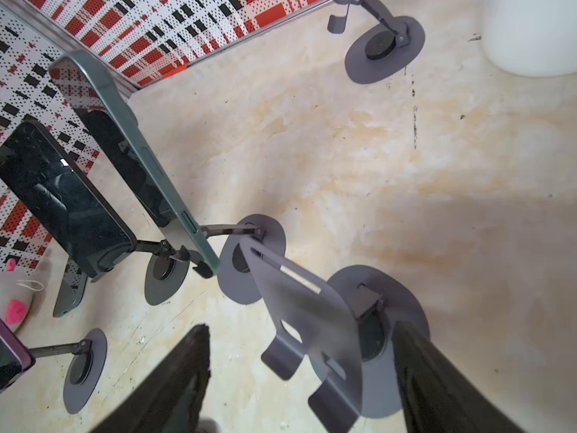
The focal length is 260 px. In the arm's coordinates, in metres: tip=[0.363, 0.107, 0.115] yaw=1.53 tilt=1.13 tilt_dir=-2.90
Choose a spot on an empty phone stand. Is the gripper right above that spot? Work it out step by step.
Empty phone stand: at (310, 319)
Where the gripper would land: (327, 350)
Error right in the picture ≈ 0.000 m
Error up in the picture ≈ 0.010 m
Picture right, in the arm's axes = (cos(yaw), sin(yaw)) = (cos(1.53), sin(1.53)) = (0.041, 0.999)
Picture up, in the arm's axes = (-sin(yaw), cos(yaw)) = (-0.999, 0.041)
Move = error right × picture right + error up × picture up = 0.000 × (0.041, 0.999) + 0.010 × (-0.999, 0.041) = (-0.010, 0.000) m
New position = tip + move = (0.363, 0.107) + (-0.010, 0.000) = (0.353, 0.107) m
Length of the move = √((-0.010)² + 0.000²) = 0.010 m
Lined up (within 0.02 m)? 0.010 < 0.02, so yes
